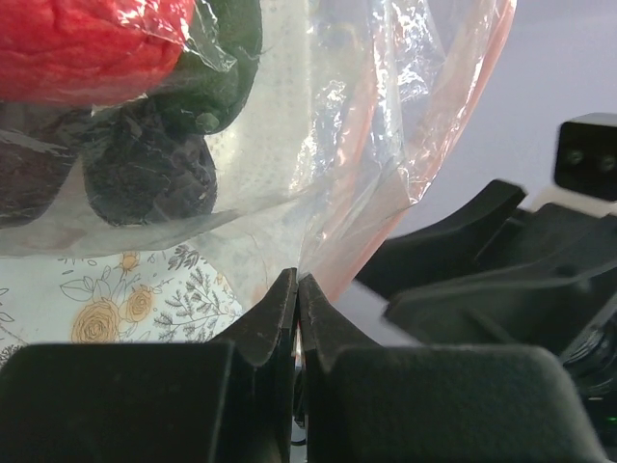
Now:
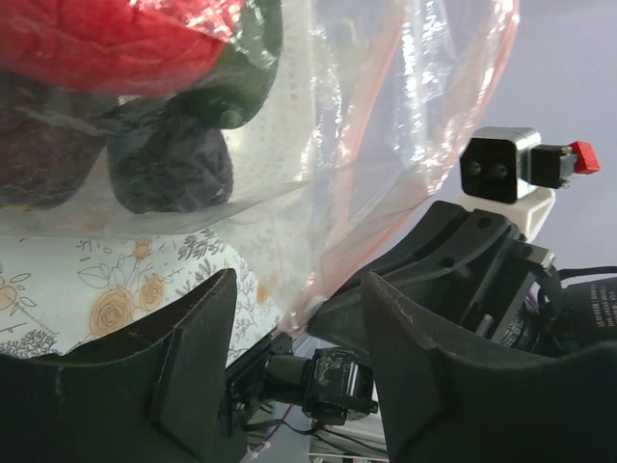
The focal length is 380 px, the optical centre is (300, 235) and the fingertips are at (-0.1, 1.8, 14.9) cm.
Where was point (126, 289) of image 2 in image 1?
[112, 301]
